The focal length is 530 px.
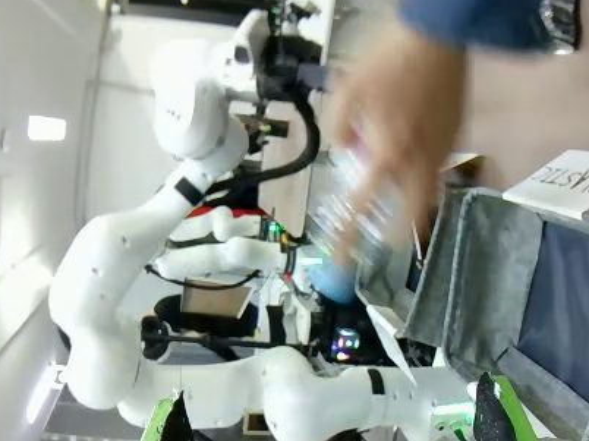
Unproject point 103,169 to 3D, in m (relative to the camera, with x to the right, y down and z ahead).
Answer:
(-2.161, -0.609, 5.786)

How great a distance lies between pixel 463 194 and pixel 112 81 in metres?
5.81

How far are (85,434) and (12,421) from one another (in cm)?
77.5

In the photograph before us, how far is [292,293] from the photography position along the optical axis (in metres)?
2.12

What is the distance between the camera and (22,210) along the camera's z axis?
148.78 inches

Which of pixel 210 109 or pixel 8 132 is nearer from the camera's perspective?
pixel 210 109

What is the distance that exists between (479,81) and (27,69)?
3764 millimetres

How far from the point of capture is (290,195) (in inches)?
82.63

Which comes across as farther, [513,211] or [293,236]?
[293,236]

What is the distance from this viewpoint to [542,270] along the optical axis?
0.58 m

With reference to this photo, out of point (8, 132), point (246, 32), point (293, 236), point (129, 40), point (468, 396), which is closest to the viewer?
point (246, 32)

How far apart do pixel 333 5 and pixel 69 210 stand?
416.7cm

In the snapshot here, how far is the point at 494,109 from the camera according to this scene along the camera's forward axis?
2.390ft

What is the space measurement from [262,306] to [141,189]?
3906mm

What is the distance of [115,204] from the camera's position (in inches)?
229.93

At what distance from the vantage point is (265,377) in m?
0.90

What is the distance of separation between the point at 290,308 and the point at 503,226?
157.2cm

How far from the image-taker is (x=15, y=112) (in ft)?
11.38

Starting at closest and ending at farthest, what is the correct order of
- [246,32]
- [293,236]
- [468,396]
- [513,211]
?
[513,211], [246,32], [468,396], [293,236]

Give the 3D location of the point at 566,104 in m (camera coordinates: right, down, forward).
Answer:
(0.318, -0.143, 0.565)

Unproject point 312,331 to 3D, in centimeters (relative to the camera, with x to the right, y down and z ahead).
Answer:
(6.8, 41.7, 197.3)

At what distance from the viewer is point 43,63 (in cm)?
392.8

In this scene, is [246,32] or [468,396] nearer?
[246,32]
